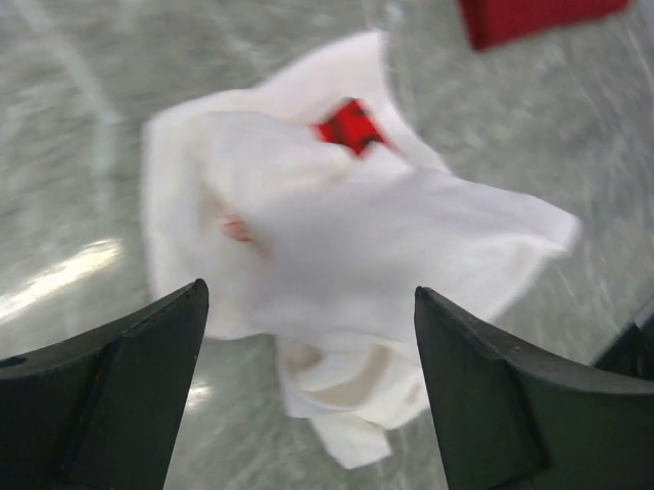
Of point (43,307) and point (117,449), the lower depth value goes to point (117,449).
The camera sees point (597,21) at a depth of 18.7 inches.
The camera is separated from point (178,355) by 4.8 inches.
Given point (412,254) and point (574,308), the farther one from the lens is point (574,308).
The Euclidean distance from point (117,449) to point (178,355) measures 1.4 inches.
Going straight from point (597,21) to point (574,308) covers 13.5 inches.
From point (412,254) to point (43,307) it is 9.3 inches.
